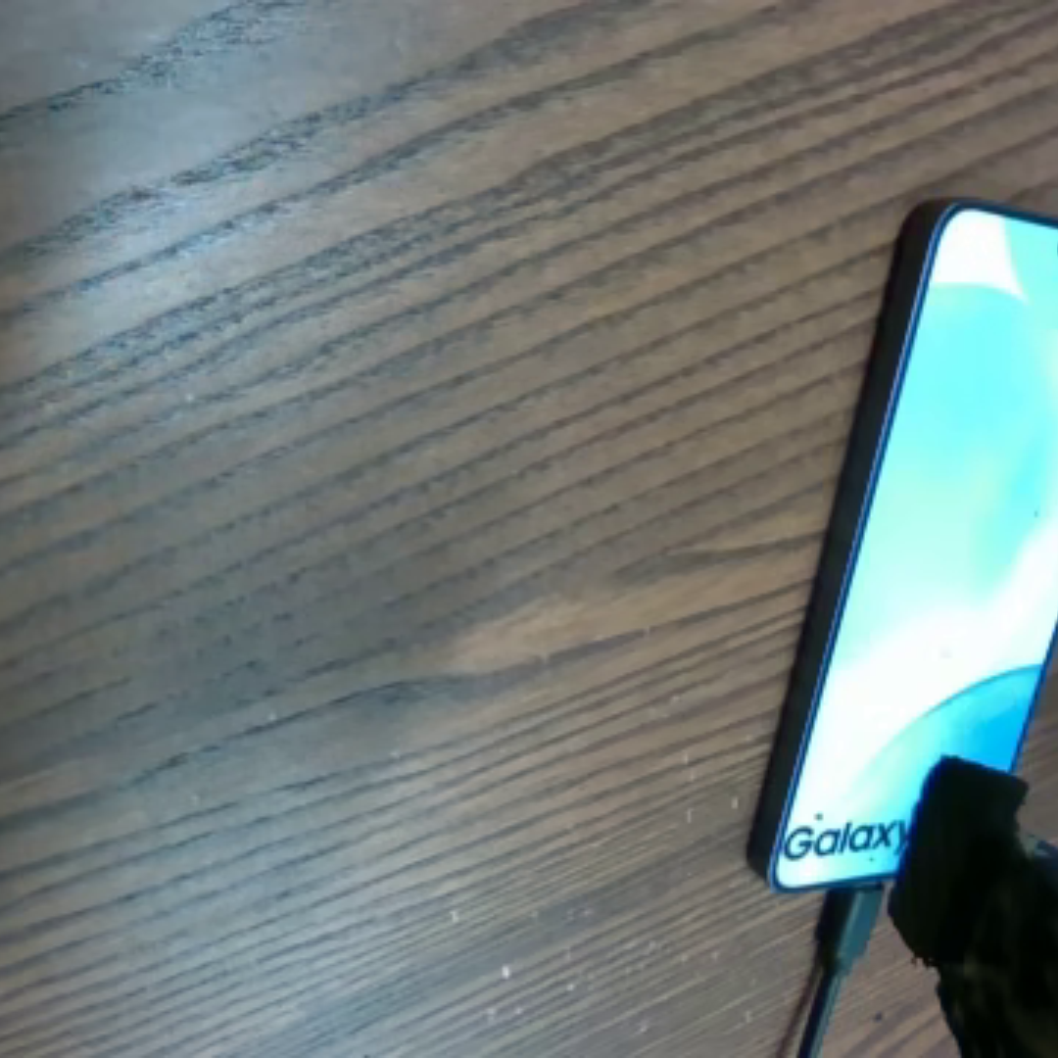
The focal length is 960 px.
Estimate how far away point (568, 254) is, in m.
0.166
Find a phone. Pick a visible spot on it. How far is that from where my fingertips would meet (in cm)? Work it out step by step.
Where the fingertips would meet: pixel (391, 870), depth ≈ 9.5 cm
Phone: pixel (1024, 298), depth ≈ 19.8 cm
Forward = object depth - fingertip depth = 19.8 - 9.5 = 10.3 cm
Right of the fingertips ≈ 13.1 cm
Down from the fingertips ≈ -8.3 cm
Total distance = √(forward² + right² + down²) = √(10.3² + 13.1² + (-8.3)²) = 18.6 cm
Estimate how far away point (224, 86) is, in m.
0.138
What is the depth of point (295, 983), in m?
0.188
